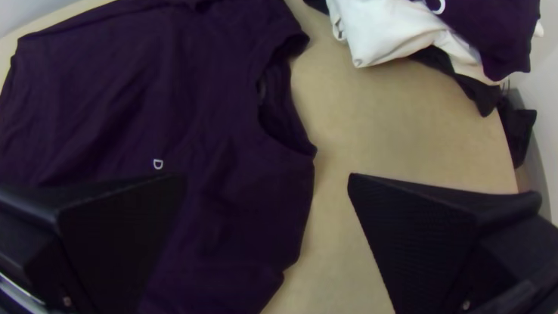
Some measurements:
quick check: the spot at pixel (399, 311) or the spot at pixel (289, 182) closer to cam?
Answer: The spot at pixel (399, 311).
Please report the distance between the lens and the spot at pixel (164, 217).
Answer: ~88 mm.
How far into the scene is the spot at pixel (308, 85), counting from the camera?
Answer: ~288 mm.
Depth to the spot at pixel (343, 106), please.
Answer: ~279 mm.
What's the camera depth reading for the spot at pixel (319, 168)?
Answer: ~261 mm.
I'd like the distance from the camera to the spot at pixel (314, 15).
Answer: ~321 mm.
